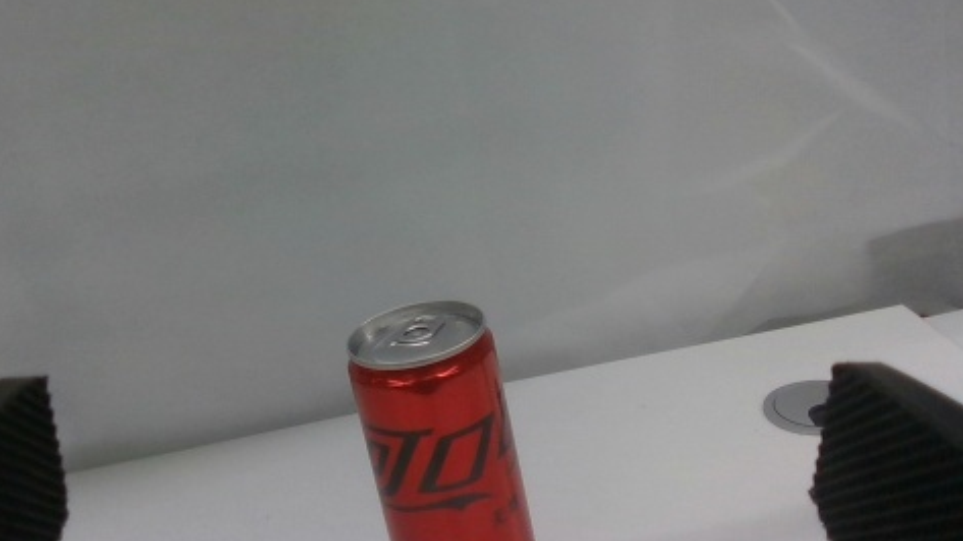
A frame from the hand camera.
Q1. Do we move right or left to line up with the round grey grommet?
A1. right

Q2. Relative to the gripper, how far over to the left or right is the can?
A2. 0.1 centimeters left

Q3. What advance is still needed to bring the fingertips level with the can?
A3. about 16.3 centimeters

